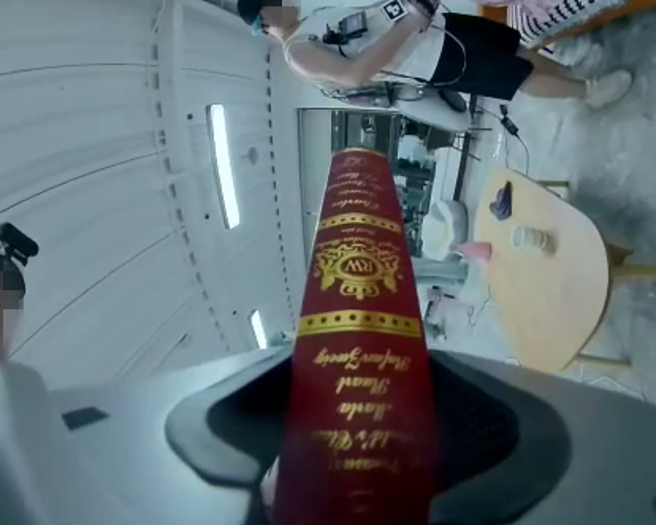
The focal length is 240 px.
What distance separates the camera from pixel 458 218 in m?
2.585

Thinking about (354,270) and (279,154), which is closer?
(354,270)

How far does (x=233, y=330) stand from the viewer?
328.0 cm

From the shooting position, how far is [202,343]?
2687 millimetres

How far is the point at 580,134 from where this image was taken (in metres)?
0.689

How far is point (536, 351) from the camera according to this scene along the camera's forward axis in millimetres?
514

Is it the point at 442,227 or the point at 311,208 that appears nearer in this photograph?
the point at 442,227

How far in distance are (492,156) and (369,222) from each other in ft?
8.441

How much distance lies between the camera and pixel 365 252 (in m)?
0.102

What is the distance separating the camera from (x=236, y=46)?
2080mm

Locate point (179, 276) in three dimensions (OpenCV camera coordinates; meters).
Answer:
(-1.475, 0.160, 2.278)

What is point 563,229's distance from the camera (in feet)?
1.443

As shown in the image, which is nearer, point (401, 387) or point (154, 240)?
point (401, 387)

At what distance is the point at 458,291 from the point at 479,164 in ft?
5.184

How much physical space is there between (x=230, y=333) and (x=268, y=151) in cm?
262.8

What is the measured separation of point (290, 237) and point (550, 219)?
4048 millimetres

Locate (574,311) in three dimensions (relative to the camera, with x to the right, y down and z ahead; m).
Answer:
(0.559, 0.132, 0.382)

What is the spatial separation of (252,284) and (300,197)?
1.570 meters

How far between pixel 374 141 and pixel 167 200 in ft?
9.183

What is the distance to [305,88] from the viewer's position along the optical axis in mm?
2870

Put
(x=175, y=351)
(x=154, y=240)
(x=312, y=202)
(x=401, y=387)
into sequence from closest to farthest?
1. (x=401, y=387)
2. (x=154, y=240)
3. (x=175, y=351)
4. (x=312, y=202)

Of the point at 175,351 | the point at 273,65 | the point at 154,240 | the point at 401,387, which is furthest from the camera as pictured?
the point at 273,65

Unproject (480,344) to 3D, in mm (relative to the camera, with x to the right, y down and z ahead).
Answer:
(1333, 772, 1839)
